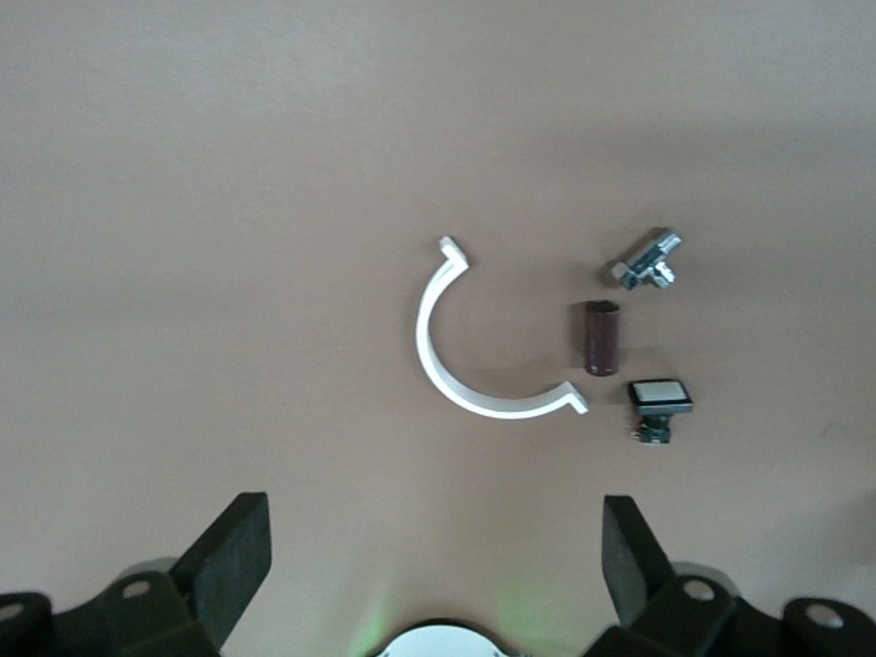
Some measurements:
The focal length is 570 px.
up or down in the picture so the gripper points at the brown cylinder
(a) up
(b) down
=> (a)
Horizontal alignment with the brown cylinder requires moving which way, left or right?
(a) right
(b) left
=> (a)
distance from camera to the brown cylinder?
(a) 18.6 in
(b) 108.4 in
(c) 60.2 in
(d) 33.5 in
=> (a)
